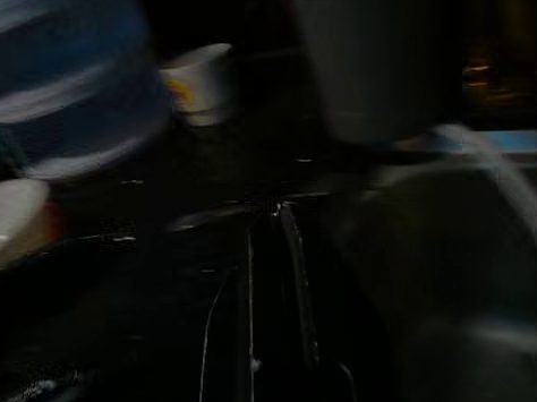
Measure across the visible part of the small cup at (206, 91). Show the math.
Physical size ≈ 10.1 cm
Edge pixels: (192, 50), (217, 123)
Size in the image = √((217 - 192)² + (123 - 50)²) = 77 px
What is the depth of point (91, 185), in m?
0.523
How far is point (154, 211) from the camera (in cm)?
41.0
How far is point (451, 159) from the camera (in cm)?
37.9
